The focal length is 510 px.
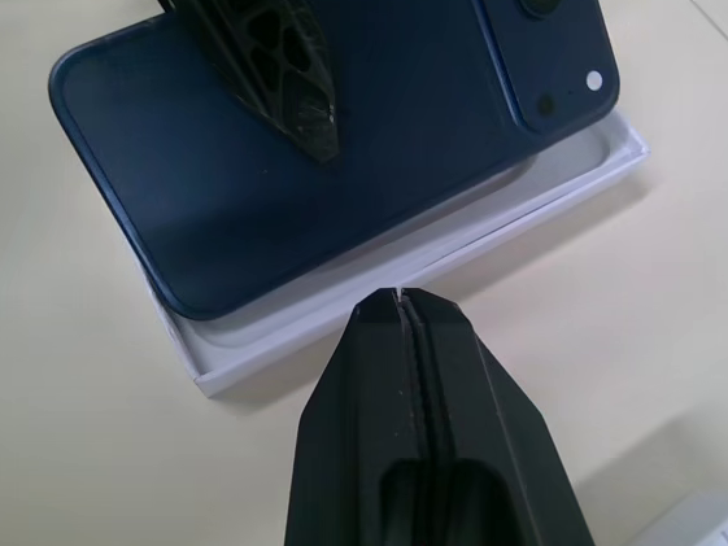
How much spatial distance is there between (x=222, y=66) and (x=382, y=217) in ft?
0.183

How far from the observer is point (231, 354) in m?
0.141

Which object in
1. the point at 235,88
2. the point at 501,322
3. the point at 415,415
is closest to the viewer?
the point at 415,415

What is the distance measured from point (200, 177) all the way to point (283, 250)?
28 mm

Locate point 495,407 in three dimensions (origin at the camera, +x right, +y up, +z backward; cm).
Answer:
(1.6, -1.7, -6.4)

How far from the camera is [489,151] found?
0.153 metres

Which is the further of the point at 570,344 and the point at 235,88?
the point at 570,344

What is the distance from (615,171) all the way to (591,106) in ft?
0.104

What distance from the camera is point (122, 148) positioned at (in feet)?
0.385

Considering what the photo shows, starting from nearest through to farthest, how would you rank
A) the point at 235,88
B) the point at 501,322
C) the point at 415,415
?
the point at 415,415 < the point at 235,88 < the point at 501,322

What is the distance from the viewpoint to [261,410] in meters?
0.140

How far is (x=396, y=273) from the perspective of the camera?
154mm

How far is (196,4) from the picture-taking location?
107 millimetres

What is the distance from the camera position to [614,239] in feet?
0.588

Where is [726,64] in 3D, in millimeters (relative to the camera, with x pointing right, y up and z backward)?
(158, 91, -224)

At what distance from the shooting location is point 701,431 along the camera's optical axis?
0.159m

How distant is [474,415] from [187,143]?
92 mm

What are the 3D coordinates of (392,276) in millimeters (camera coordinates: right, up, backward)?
(8, -1, -153)

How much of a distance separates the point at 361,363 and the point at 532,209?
0.410 ft

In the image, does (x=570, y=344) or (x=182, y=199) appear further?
(x=570, y=344)

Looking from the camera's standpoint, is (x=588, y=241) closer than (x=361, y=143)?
No

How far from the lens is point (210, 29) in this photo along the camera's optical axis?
10.9cm

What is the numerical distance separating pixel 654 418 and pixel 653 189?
83 millimetres
